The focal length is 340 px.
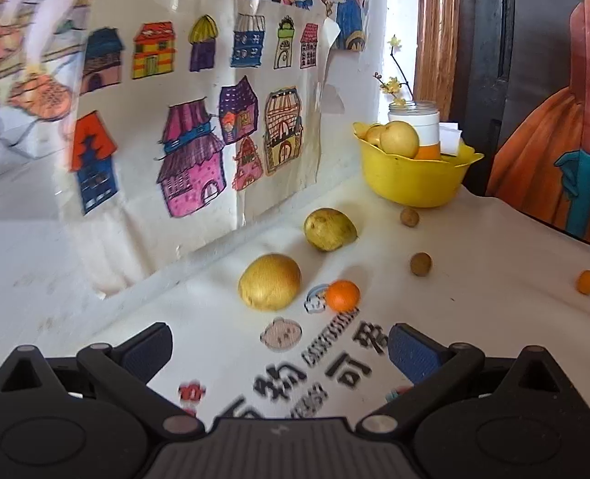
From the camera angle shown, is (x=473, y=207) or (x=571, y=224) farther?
(x=571, y=224)

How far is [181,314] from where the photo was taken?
0.32 meters

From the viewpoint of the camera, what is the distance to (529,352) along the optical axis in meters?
0.08

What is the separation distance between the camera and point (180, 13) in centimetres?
22.8

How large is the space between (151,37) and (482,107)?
0.76 m

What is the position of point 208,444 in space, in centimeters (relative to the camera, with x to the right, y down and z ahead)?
(-1.5, 3.7, 5.2)

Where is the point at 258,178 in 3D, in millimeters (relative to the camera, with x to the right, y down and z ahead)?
(-43, -71, 394)

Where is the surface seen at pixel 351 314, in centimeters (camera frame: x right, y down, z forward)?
(5.7, 7.5, 33.2)

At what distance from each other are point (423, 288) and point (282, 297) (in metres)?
0.17

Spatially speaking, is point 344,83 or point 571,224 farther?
point 571,224

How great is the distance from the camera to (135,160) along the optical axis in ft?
0.86

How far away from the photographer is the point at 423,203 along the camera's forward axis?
0.50m

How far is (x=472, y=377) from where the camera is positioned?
0.08m

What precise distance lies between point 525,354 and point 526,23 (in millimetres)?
829

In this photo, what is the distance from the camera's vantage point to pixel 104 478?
0.04m

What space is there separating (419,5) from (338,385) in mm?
626

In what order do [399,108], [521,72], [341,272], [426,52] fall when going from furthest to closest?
[521,72]
[426,52]
[399,108]
[341,272]

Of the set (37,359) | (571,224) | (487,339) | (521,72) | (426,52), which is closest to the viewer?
(37,359)

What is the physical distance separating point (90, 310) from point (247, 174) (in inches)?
8.77

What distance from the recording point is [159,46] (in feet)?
0.76

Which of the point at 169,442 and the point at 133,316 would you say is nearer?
the point at 169,442

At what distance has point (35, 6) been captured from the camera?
5.45 inches

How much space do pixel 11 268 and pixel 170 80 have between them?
20.7 centimetres
